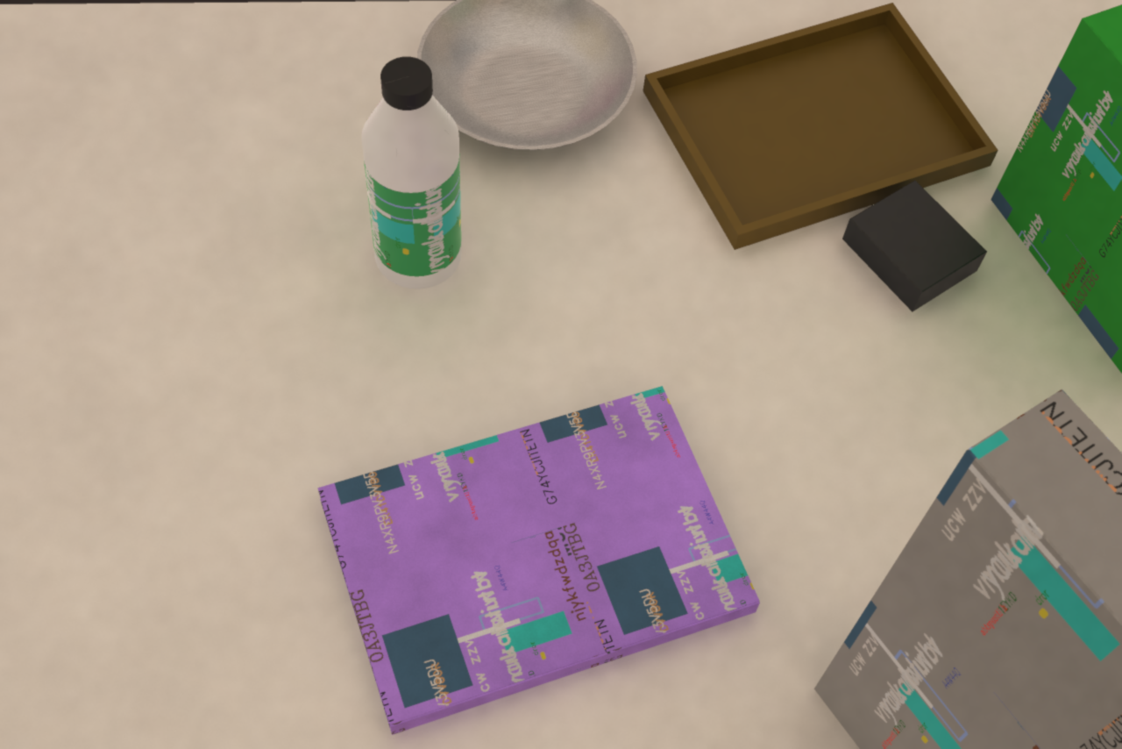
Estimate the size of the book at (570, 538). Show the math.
Physical span ≈ 22.8 cm
Endpoints: (354, 611), (710, 492)
Span in pixels = √((710 - 354)² + (611 - 492)²) = 375 px
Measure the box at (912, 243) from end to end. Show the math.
Physical span ≈ 7.8 cm
Endpoints: (875, 204), (953, 285)
Span in pixels = √((953 - 875)² + (285 - 204)²) = 112 px
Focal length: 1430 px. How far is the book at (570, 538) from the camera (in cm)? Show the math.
Distance = focal length × physical span / span in pixels = 1430 × 22.8 / 375 = 86.9 cm
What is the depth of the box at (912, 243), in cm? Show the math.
Distance = focal length × physical span / span in pixels = 1430 × 7.8 / 112 = 99.6 cm
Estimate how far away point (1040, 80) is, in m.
1.09
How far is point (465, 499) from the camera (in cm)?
87.4
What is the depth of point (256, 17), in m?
1.09
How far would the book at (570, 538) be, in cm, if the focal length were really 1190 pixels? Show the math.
Distance = focal length × physical span / span in pixels = 1190 × 22.8 / 375 = 72.4 cm
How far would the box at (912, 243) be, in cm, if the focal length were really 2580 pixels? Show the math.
Distance = focal length × physical span / span in pixels = 2580 × 7.8 / 112 = 179.7 cm
